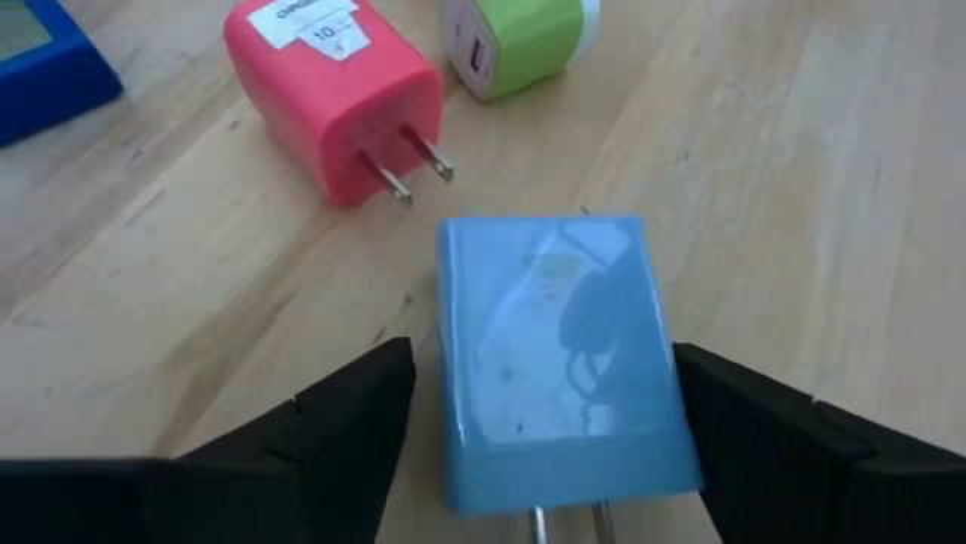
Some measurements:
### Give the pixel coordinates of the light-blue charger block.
x=551, y=333

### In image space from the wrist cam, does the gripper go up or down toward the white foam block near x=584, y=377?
The camera can't see the white foam block from here.

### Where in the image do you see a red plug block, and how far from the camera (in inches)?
x=340, y=98, 3.8 inches

